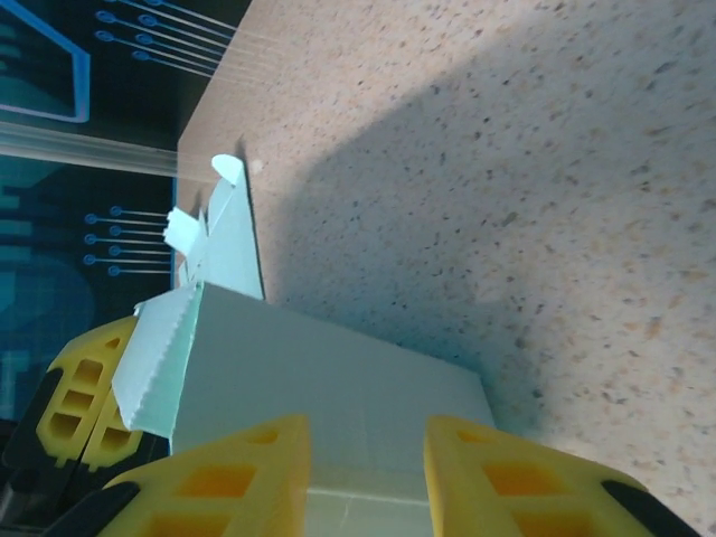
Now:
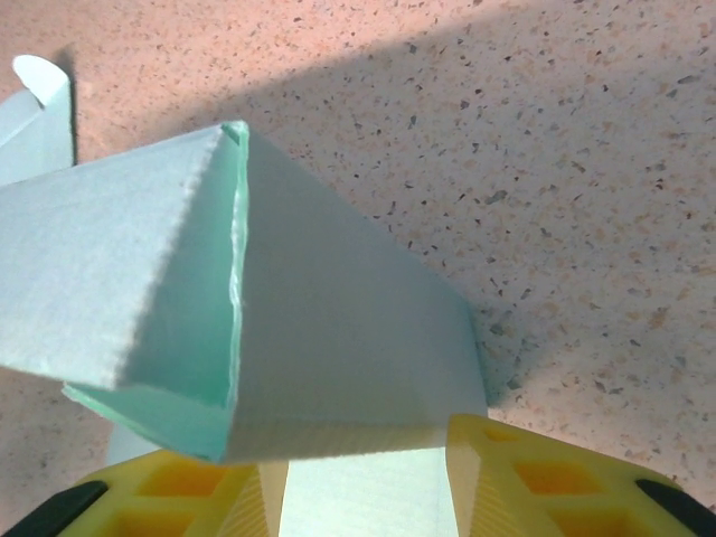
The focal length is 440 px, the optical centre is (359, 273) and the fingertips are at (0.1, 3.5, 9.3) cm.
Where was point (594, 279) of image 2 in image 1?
[593, 291]
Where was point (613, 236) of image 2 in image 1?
[607, 246]
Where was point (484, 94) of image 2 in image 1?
[492, 122]
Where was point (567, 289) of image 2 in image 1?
[572, 302]
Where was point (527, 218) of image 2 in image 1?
[534, 237]
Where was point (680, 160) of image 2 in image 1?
[663, 158]
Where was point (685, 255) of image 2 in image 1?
[674, 260]
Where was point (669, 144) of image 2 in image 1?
[651, 143]
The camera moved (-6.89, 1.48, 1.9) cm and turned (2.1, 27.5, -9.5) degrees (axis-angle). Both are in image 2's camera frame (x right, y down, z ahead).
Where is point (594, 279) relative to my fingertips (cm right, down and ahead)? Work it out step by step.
In image 1: (593, 291)
Lens distortion: small
Without the rotation = (593, 291) rotated by (-2.1, -27.5, 9.5) degrees = (357, 322)
Disparity in x = 357 - 594 = -237 px
Pixels from centre = 357 - 359 = -2 px
Depth = (focal length * move right - pixels from centre * move ahead) / disparity = (440 * (-6.89) - (-2) * 1.9) / (-237) = (-3031.6 - (-3.8)) / (-237) = -3027.8 / (-237) = 12.8 cm
Right of the camera = (x - centre x) * depth / focal length = (594 - 359) * 12.8 / 440 = 6.8 cm
Down from the camera = (y - centre y) * depth / focal length = (279 - 273) * 12.8 / 440 = 0.2 cm
From the fingertips = (right, down, depth) - fingertips = (6.8, 0.2, 12.8) - (0.1, 3.5, 9.3) = (6.7, -3.3, 3.5) cm
Is that point where the fingertips would close? no
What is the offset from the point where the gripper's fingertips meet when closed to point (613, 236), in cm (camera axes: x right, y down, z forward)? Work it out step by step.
In image 1: (607, 246)
Lens distortion: small
Without the rotation = (607, 246) rotated by (-2.1, -27.5, 9.5) degrees = (374, 284)
Disparity in x = 374 - 613 = -239 px
Pixels from centre = 374 - 359 = 15 px
Depth = (focal length * move right - pixels from centre * move ahead) / disparity = (440 * (-6.89) - 15 * 1.9) / (-239) = (-3031.6 - 28.5) / (-239) = -3060.1 / (-239) = 12.8 cm
Right of the camera = (x - centre x) * depth / focal length = (613 - 359) * 12.8 / 440 = 7.4 cm
Down from the camera = (y - centre y) * depth / focal length = (236 - 273) * 12.8 / 440 = -1.1 cm
From the fingertips = (right, down, depth) - fingertips = (7.4, -1.1, 12.8) - (0.1, 3.5, 9.3) = (7.3, -4.6, 3.5) cm
Is that point where the fingertips would close? no
